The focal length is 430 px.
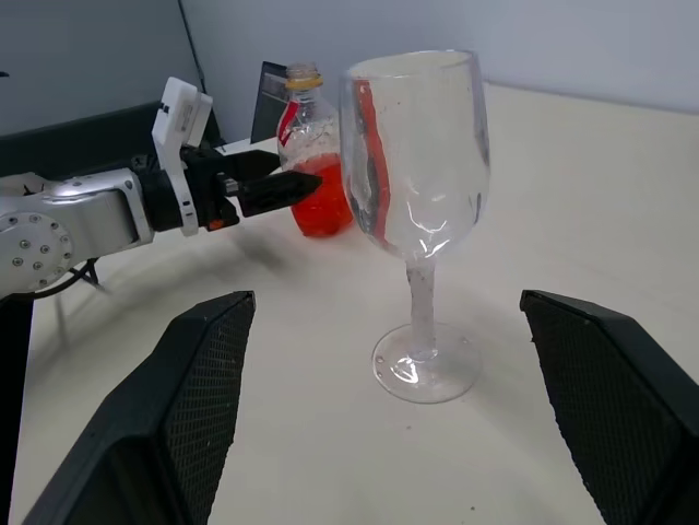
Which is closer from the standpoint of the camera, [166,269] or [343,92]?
[343,92]

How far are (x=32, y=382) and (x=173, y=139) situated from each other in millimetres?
206

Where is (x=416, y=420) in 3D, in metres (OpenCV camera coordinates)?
(0.039, 0.088, 0.243)

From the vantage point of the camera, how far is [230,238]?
1.457 feet

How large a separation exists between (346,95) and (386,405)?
17.3 cm

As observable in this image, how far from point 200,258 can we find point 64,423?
0.188 m

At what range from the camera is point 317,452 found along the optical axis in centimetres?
23.3

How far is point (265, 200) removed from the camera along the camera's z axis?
35.0 cm

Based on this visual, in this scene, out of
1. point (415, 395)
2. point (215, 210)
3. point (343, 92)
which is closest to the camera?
point (343, 92)

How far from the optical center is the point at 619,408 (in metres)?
0.068

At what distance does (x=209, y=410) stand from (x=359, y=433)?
0.184 meters

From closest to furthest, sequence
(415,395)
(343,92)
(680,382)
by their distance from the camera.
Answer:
(680,382), (343,92), (415,395)

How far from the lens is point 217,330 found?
78mm

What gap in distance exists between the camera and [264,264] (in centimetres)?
39.6

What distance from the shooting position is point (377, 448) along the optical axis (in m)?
0.231

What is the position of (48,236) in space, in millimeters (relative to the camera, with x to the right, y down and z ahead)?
(-210, -21, 294)

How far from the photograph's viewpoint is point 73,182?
0.322m

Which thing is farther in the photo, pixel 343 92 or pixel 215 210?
pixel 215 210

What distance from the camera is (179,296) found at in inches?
14.47

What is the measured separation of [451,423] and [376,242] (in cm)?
11.4

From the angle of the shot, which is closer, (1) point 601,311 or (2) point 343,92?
(1) point 601,311

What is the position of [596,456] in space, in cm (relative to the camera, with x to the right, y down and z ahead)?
(4.3, 3.3, 7.4)

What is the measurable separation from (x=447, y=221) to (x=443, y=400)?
0.116 meters
